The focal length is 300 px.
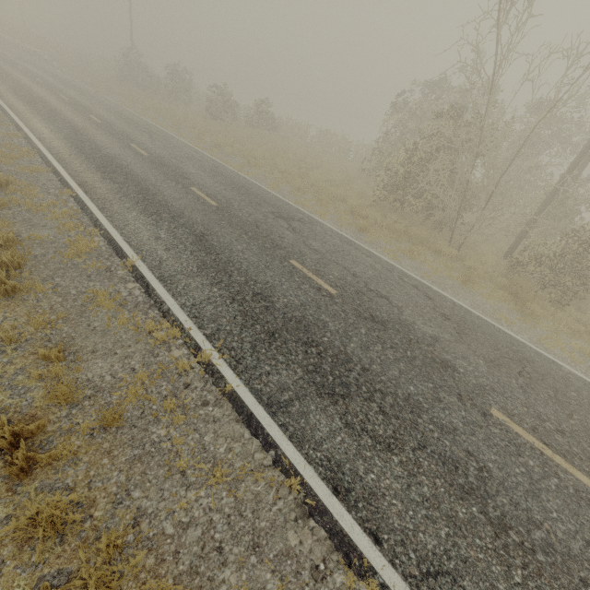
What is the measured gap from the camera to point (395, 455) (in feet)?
14.9

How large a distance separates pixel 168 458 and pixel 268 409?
5.10 ft

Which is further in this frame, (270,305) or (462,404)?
(270,305)

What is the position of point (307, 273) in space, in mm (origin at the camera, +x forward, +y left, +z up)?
(8234, -347, 605)

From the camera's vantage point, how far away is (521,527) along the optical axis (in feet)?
13.4

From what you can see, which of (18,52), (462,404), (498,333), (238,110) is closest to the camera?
(462,404)

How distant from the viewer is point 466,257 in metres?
12.2

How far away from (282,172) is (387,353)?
1409 centimetres

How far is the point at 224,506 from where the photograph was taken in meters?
3.76

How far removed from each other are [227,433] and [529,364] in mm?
7279

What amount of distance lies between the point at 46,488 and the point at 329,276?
271 inches

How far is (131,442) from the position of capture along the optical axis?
4.11 m

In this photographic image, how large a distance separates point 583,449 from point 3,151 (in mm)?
18586

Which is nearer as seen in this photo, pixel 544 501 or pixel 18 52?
pixel 544 501

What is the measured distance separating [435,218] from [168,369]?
586 inches

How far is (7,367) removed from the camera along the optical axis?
459cm

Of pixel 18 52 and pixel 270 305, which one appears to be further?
pixel 18 52

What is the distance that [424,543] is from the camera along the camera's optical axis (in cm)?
373

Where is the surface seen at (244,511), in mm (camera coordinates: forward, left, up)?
(3764, 641, -2758)

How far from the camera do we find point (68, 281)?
6.37 metres

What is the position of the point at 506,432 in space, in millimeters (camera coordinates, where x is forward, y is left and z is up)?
(5297, -3799, -2475)

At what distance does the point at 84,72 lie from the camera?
31.0 meters

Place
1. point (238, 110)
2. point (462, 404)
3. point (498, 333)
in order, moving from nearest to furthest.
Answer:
point (462, 404) < point (498, 333) < point (238, 110)
